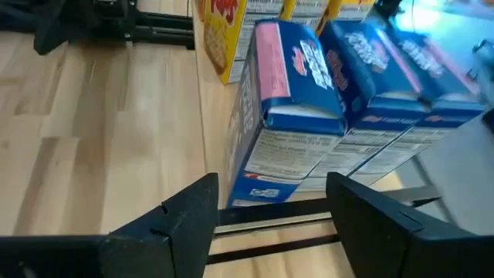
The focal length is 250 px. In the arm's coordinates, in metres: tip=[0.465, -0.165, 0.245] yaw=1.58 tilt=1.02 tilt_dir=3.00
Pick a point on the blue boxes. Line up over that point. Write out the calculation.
Blue boxes: pixel (301, 116)
Spot straight below the gripper: (242, 230)
Offset right in the image ≈ 0.006 m
Offset up in the image ≈ 0.024 m
Image right, in the arm's axes = (cos(yaw), sin(yaw)) = (cos(1.58), sin(1.58)) = (-0.009, 1.000)
Image up, in the arm's axes = (-sin(yaw), cos(yaw)) = (-1.000, -0.009)
Move = offset right × image right + offset up × image up = 0.006 × (-0.009, 1.000) + 0.024 × (-1.000, -0.009) = (-0.024, 0.006) m
Target = tip + move = (0.465, -0.165) + (-0.024, 0.006) = (0.441, -0.159) m
Distance to move = √((-0.024)² + 0.006²) = 0.025 m
Lined up already (within 0.02 m)? 0.025 ≥ 0.02, so no
